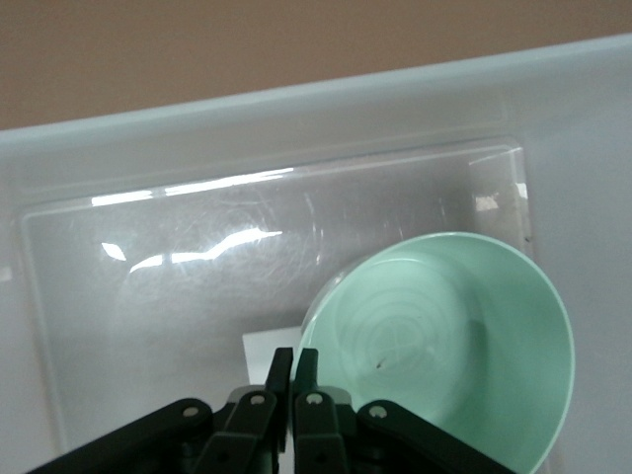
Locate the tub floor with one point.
(179, 296)
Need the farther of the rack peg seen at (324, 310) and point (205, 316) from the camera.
I can't see the rack peg here.
